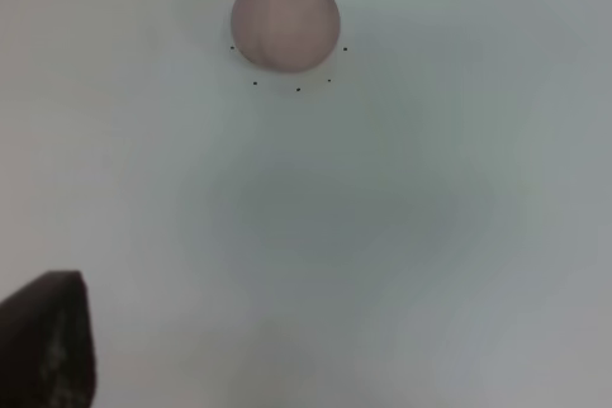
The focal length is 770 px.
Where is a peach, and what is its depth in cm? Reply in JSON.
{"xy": [284, 18], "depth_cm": 44.9}
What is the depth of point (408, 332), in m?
0.364
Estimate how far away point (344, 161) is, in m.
0.430
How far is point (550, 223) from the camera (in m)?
0.404
